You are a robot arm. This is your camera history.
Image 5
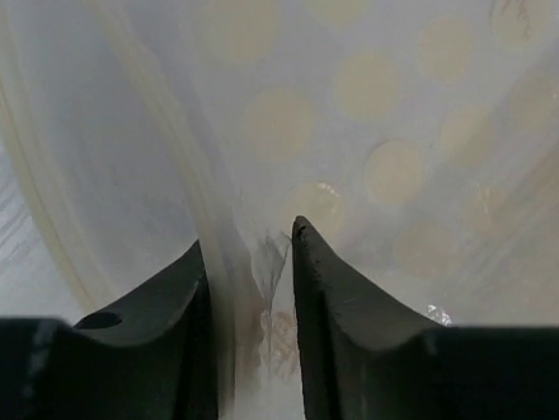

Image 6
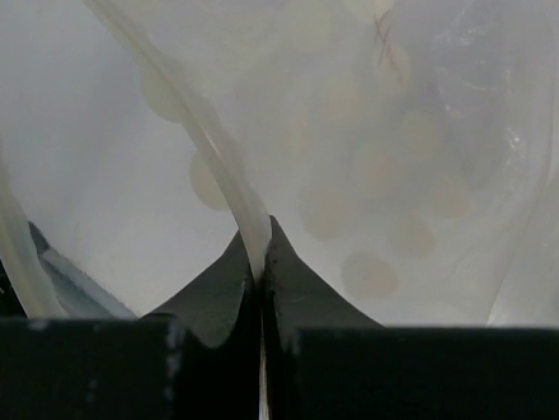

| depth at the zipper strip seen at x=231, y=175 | 33.1 cm |
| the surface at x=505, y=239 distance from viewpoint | 31.4 cm |
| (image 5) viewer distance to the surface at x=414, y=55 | 22.6 cm |
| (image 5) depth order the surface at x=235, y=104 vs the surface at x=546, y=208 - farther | The surface at x=546, y=208 |
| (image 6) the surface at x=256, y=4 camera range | 32.9 cm |
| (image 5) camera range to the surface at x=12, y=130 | 18.2 cm |
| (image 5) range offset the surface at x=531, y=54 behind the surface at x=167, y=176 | 4.0 cm |
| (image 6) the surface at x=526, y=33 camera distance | 30.5 cm |
